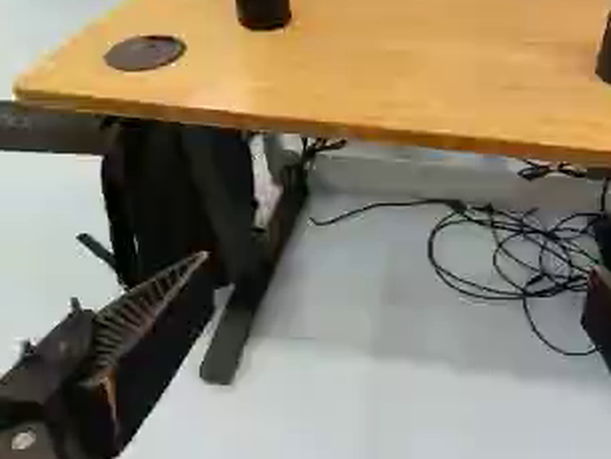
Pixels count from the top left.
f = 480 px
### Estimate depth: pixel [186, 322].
About 17.8 cm

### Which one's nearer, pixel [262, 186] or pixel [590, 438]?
Pixel [590, 438]

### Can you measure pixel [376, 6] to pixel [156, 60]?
About 31.8 cm

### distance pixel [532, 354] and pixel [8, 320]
About 121.4 cm

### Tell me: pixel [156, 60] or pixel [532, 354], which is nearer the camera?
Pixel [156, 60]

